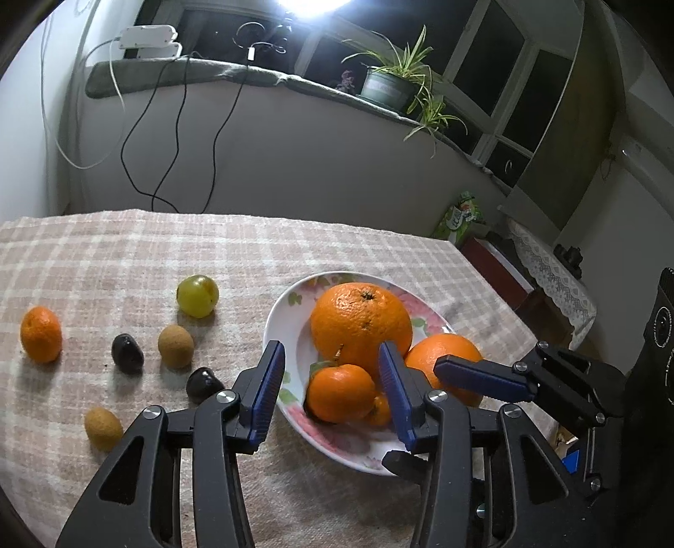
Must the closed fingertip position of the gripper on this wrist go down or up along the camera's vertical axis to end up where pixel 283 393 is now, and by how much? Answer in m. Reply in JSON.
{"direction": "down", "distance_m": 0.028}

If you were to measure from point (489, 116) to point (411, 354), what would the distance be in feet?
7.397

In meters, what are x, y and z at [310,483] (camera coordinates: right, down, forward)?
(-0.013, 0.121, 0.120)

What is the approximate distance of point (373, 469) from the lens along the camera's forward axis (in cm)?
11.0

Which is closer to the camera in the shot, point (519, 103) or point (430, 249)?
point (430, 249)

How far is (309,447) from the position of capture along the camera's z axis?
0.455ft

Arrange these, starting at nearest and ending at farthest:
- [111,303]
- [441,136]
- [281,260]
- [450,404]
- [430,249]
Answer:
1. [450,404]
2. [111,303]
3. [281,260]
4. [430,249]
5. [441,136]

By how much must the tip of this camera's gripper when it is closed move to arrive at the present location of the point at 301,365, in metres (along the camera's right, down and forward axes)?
(-0.021, 0.023, 0.039)

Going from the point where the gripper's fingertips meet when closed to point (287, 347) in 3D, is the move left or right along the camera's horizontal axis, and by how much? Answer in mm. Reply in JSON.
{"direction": "left", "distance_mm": 30}

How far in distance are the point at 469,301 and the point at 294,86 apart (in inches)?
20.71

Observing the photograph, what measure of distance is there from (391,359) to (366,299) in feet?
0.236

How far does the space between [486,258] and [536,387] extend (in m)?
0.864

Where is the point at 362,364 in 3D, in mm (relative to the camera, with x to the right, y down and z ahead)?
(18, 52, 154)

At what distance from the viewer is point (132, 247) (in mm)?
200

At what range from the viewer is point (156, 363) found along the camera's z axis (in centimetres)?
14.1

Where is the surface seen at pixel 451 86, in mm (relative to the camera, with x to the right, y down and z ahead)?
(784, -1281, 1225)

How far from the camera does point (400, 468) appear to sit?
83mm

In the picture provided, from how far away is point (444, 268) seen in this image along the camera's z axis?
40.8 centimetres

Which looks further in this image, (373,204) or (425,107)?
(373,204)

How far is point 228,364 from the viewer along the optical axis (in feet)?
0.541

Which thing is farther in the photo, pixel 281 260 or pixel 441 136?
pixel 441 136

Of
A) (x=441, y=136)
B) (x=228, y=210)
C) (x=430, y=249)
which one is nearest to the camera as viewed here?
(x=430, y=249)

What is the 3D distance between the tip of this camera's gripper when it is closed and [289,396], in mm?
40

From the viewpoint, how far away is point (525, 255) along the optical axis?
1.013 m

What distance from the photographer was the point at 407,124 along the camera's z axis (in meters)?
0.584

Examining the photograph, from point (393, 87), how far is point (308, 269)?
0.599m

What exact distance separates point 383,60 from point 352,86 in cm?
63.8
